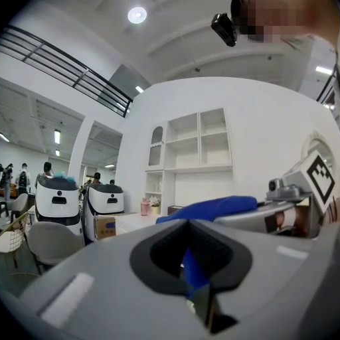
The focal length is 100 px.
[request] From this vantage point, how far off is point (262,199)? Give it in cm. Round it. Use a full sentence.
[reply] The z-distance from the camera to point (262,199) is 70 centimetres.
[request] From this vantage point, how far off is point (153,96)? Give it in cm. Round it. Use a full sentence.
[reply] The z-distance from the camera to point (153,96) is 205 centimetres.
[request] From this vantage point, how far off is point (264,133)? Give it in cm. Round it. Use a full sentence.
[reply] The z-distance from the camera to point (264,133) is 77 centimetres.
